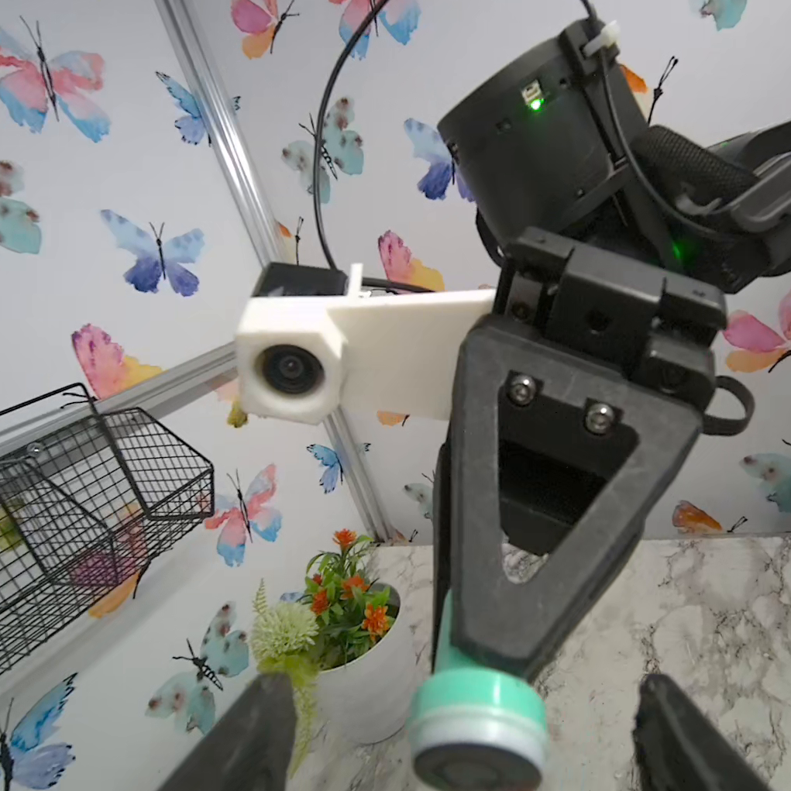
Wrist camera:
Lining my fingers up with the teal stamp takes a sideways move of 0.3 centimeters right.
